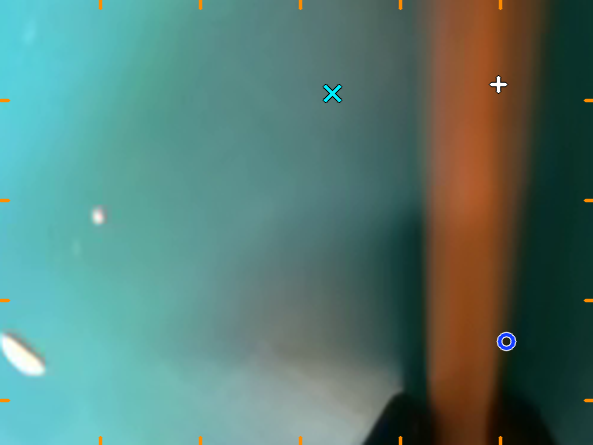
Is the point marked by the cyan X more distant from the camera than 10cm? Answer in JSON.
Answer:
{"estimate": false}
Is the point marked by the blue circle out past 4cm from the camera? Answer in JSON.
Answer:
{"estimate": true}
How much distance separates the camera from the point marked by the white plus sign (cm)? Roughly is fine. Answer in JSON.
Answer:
{"estimate_cm": 8}
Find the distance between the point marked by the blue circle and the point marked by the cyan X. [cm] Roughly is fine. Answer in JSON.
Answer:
{"estimate_cm": 4}
